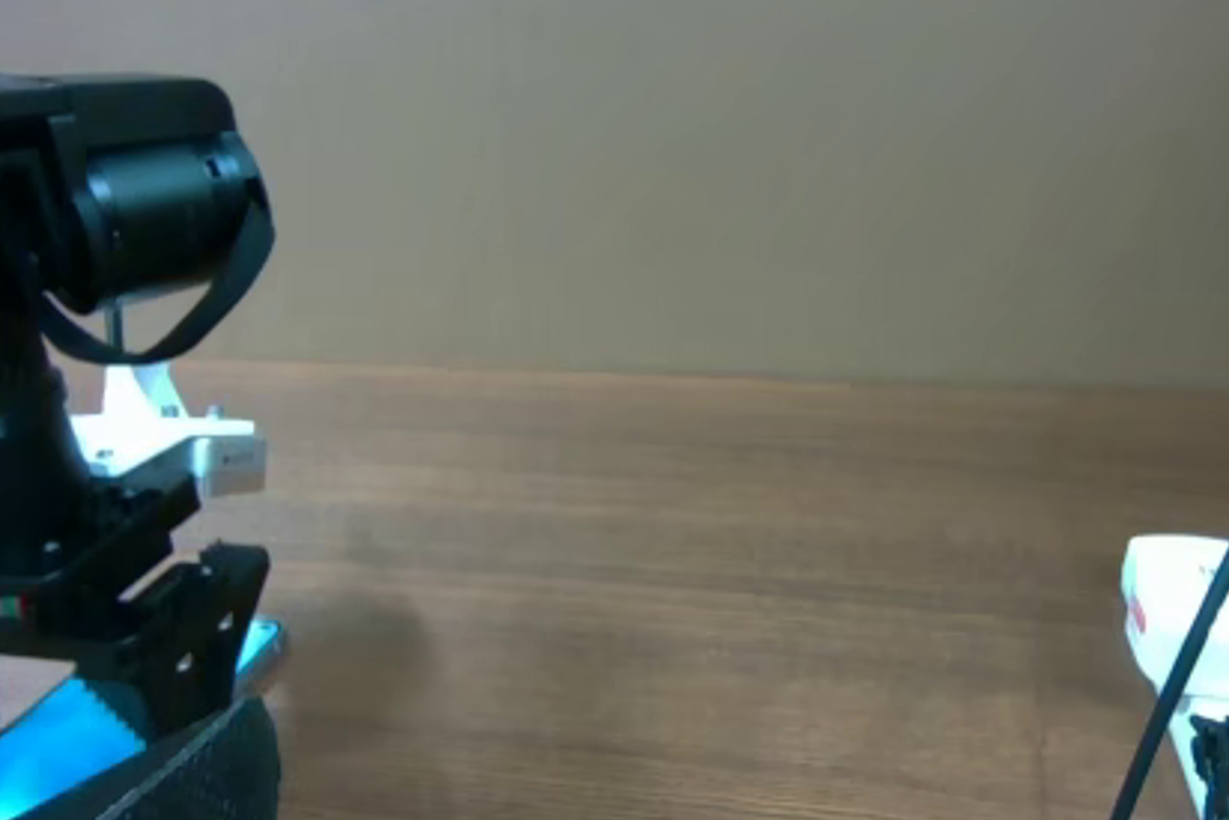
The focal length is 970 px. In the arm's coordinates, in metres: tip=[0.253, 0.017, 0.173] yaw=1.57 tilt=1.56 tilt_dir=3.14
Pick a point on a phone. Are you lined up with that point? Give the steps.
Phone: at (70, 738)
Spot straight below the gripper: below the image
Gap right in the image ≈ -0.241 m
Gap up in the image ≈ 0.185 m
Image right, in the arm's axes = (cos(yaw), sin(yaw)) = (cos(1.57), sin(1.57)) = (0.001, 1.000)
Image up, in the arm's axes = (-sin(yaw), cos(yaw)) = (-1.000, 0.001)
Move = gap right × image right + gap up × image up = -0.241 × (0.001, 1.000) + 0.185 × (-1.000, 0.001) = (-0.185, -0.241) m
Goal = tip + move = (0.253, 0.017) + (-0.185, -0.241) = (0.068, -0.224) m
Distance to move = √((-0.185)² + (-0.241)²) = 0.304 m
Lined up (within 0.02 m)? 0.304 ≥ 0.02, so no
